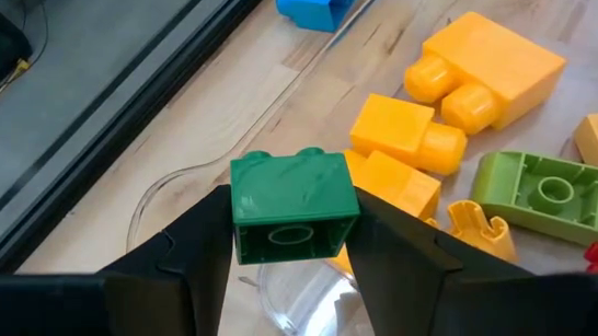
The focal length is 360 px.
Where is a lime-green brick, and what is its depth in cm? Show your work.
Position in the image: (538, 193)
Opposite edges: (534, 230), (550, 158)
Size in the image = √((550 - 534)² + (230 - 158)²) = 74 px
Actual size ≈ 3.5 cm
Distance from the camera = focal length × actual size / size in the image = 360 × 3.5 / 74 = 17.0 cm
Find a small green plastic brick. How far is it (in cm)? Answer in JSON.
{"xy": [291, 203], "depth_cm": 8.8}
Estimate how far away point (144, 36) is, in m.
2.034
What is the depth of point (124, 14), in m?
2.243
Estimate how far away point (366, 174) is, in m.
0.189
